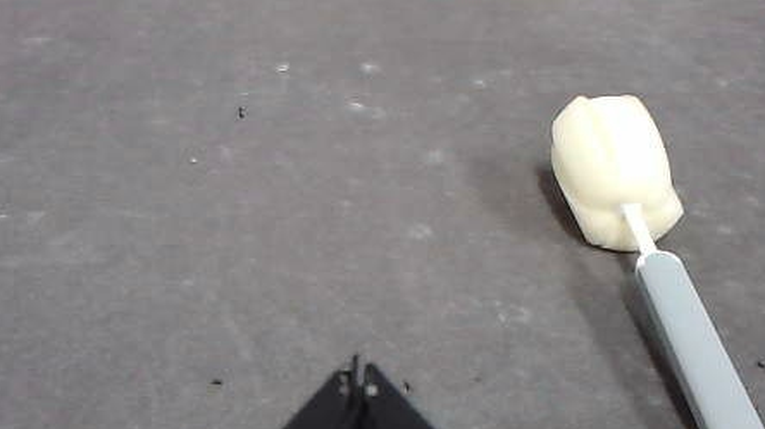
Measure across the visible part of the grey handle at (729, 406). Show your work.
True size ≈ 1.9 cm
Opposite edges: (698, 422), (748, 397)
Apparent size = √((748 − 698)² + (422 − 397)²) = 56 px
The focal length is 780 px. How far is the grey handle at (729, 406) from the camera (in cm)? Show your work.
Depth = focal length × true size / apparent size = 780 × 1.9 / 56 = 26.5 cm
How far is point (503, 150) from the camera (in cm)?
47.5
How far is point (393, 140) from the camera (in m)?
0.479
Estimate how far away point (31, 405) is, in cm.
28.4
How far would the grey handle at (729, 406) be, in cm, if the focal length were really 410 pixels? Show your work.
Depth = focal length × true size / apparent size = 410 × 1.9 / 56 = 13.9 cm
